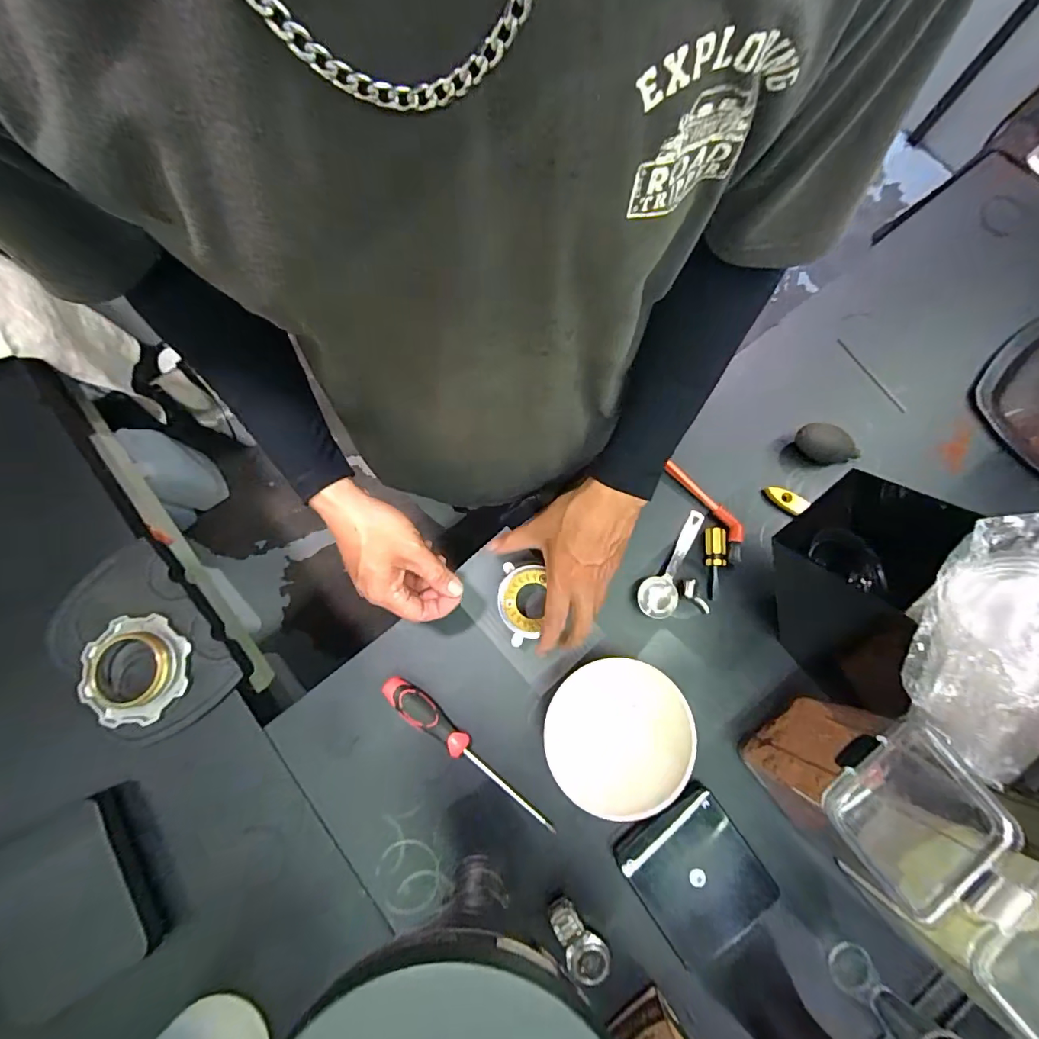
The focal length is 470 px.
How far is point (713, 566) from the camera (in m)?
0.52
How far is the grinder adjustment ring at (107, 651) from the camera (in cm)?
49.9
